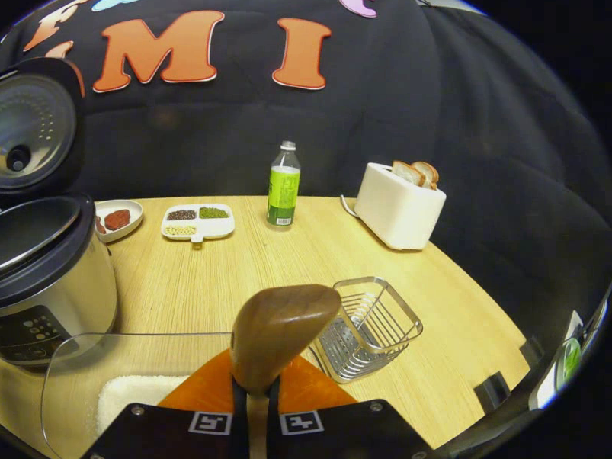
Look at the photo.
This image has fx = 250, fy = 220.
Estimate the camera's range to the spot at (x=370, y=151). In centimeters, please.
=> 74.5 cm.
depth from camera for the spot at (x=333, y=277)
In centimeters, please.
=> 40.2 cm.
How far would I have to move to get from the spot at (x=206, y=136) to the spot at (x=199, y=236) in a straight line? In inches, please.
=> 13.6 in.
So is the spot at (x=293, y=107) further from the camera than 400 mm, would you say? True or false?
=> True.
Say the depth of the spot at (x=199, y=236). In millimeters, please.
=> 429 mm.
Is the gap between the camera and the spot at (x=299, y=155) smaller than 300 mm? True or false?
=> False.
